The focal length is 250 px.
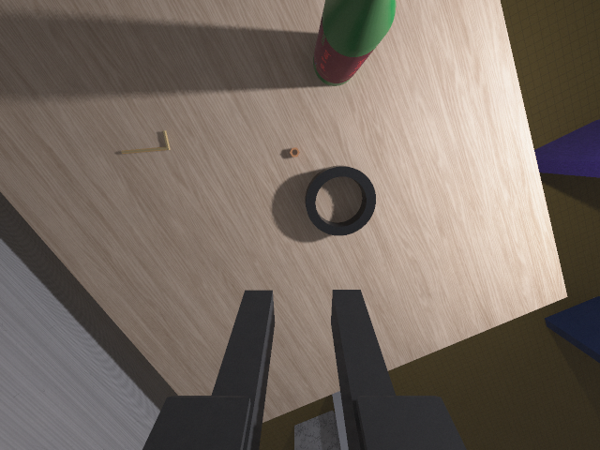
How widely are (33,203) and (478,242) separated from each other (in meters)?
0.715

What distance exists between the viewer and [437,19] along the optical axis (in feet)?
1.083

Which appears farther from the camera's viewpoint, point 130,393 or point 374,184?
point 130,393

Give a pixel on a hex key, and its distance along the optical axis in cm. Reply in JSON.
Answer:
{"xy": [150, 149], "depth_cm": 36.3}

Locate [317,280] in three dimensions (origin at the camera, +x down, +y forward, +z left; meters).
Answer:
(0.097, 0.435, -0.030)

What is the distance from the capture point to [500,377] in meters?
1.693

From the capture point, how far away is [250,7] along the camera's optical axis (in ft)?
1.054

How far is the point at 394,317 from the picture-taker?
460 millimetres

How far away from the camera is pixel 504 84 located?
355 millimetres

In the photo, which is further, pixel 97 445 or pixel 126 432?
pixel 126 432

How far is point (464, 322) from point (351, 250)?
26.7 cm

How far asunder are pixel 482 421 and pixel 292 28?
2598 millimetres

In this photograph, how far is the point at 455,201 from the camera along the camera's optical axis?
40.1 centimetres

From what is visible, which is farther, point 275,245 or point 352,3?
point 275,245

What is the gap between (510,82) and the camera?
1.162ft

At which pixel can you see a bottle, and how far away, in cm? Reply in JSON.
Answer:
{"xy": [350, 37], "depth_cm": 21.3}

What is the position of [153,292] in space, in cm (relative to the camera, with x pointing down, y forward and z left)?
(11.8, 43.3, 25.4)

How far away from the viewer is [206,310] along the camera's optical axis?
17.56 inches

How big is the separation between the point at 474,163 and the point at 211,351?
21.83 inches
